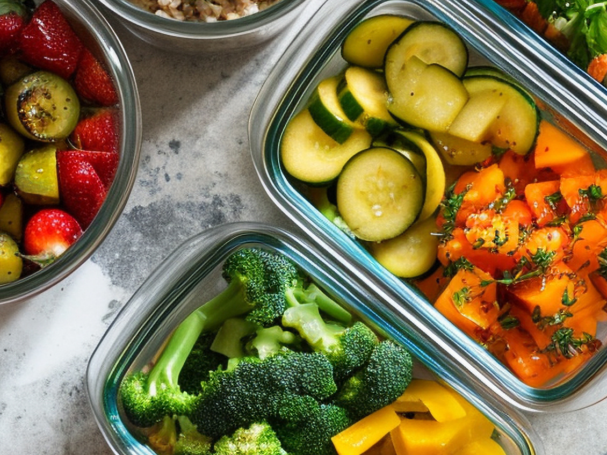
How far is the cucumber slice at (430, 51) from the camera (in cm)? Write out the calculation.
Edges: (385, 56), (467, 56)
Physical size ≈ 3.8 cm
Size in the image = 467 - 385 = 82 px
Focal length ≈ 2380 px
Distance from the camera = focal length * physical size / size in the image = 2380 * 3.8 / 82 = 110.3 cm
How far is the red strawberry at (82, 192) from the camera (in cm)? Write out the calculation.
Edges: (80, 150), (87, 226)
Physical size ≈ 3.4 cm
Size in the image = sqrt((87 - 80)^2 + (226 - 150)^2) = 76 px
Distance from the camera = focal length * physical size / size in the image = 2380 * 3.4 / 76 = 106.5 cm
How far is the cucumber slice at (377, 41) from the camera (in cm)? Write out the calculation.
Edges: (391, 14), (354, 65)
Physical size ≈ 2.9 cm
Size in the image = sqrt((391 - 354)^2 + (65 - 14)^2) = 63 px
Distance from the camera = focal length * physical size / size in the image = 2380 * 2.9 / 63 = 109.6 cm
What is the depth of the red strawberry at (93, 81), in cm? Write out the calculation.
Edges: (79, 57), (117, 102)
Physical size ≈ 2.6 cm
Size in the image = sqrt((117 - 79)^2 + (102 - 57)^2) = 59 px
Distance from the camera = focal length * physical size / size in the image = 2380 * 2.6 / 59 = 104.9 cm
